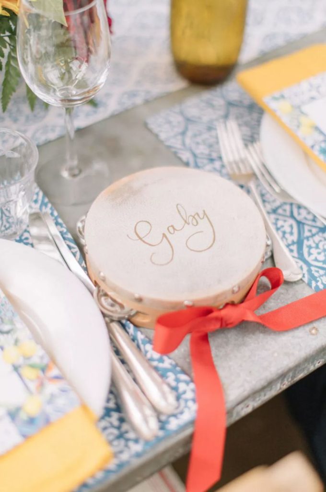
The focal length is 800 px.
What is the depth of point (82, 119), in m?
0.908
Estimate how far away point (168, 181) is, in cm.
73.5
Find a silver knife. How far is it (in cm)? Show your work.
Position in the image: (119, 373)
Opposite edges: (31, 214), (153, 438)
Size in pixels = √((153 − 31)² + (438 − 214)²) = 255 px
Physical size ≈ 19.7 cm
Distance = focal length × physical size / size in pixels = 800 × 19.7 / 255 = 61.8 cm
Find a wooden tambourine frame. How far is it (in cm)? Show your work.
Position in the image: (157, 305)
Opposite edges: (96, 289), (255, 206)
Size in pixels = √((255 − 96)² + (289 − 206)²) = 179 px
Physical size ≈ 15.1 cm
Distance = focal length × physical size / size in pixels = 800 × 15.1 / 179 = 67.5 cm
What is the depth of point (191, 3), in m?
0.859
